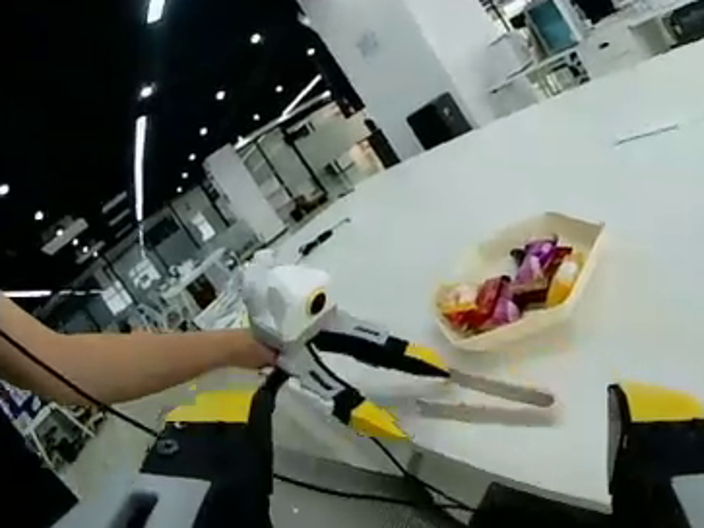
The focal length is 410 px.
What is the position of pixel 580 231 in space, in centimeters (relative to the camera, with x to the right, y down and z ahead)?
(24.7, -3.1, 39.6)

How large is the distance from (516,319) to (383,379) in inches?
6.85

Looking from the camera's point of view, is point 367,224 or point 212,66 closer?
point 367,224

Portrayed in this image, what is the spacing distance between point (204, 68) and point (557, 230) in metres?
4.667

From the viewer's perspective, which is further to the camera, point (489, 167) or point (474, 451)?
point (489, 167)

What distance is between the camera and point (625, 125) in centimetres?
59.8

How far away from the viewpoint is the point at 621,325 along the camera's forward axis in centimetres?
28.3

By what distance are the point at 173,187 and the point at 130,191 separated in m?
0.730

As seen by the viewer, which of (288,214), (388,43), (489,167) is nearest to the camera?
(489,167)

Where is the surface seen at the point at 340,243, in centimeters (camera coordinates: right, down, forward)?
(-3.5, -5.9, 121.1)

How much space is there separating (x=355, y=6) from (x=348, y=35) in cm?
30.9

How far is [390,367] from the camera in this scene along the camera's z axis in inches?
15.29

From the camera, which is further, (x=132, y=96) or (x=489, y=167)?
(x=132, y=96)

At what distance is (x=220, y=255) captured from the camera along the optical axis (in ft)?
18.737

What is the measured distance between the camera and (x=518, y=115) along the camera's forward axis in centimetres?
124.4

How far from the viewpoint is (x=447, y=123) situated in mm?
2887

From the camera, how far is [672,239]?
0.307 metres

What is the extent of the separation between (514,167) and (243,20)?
12.674 feet

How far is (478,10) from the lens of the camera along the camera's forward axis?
10.240 ft

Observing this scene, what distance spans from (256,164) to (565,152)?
5.184 metres

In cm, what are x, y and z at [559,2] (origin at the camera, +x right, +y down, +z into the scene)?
(119.7, -157.4, 187.3)

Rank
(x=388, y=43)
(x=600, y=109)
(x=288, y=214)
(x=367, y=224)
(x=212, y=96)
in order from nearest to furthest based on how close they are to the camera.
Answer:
1. (x=600, y=109)
2. (x=367, y=224)
3. (x=388, y=43)
4. (x=212, y=96)
5. (x=288, y=214)

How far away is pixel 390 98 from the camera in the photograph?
342.8 centimetres
